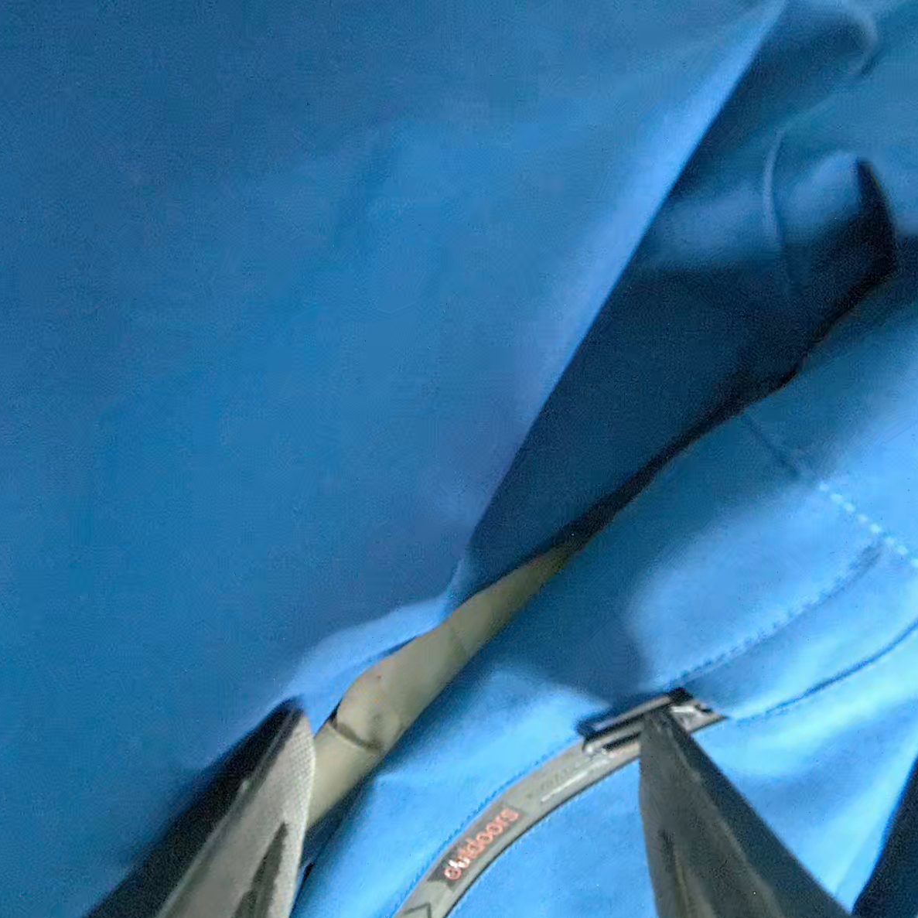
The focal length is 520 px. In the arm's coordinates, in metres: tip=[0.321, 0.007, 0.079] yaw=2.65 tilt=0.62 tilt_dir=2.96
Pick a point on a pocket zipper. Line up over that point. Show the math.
Pocket zipper: at (494, 828)
Where the gripper would land: (455, 723)
Gap right in the image: about 0.008 m
Gap up in the image: about -0.028 m
Image right, in the arm's axes = (cos(yaw), sin(yaw)) = (cos(2.65), sin(2.65)) = (-0.882, 0.472)
Image up, in the arm's axes = (-sin(yaw), cos(yaw)) = (-0.472, -0.882)
Move = gap right * image right + gap up * image up = 0.008 * (-0.882, 0.472) + (-0.028) * (-0.472, -0.882) = (0.006, 0.028) m
Goal = tip + move = (0.321, 0.007) + (0.006, 0.028) = (0.327, 0.035) m
Distance to move = sqrt(0.006^2 + 0.028^2) = 0.029 m
Lined up to begin with (within 0.02 m)? 0.029 >= 0.02, so no
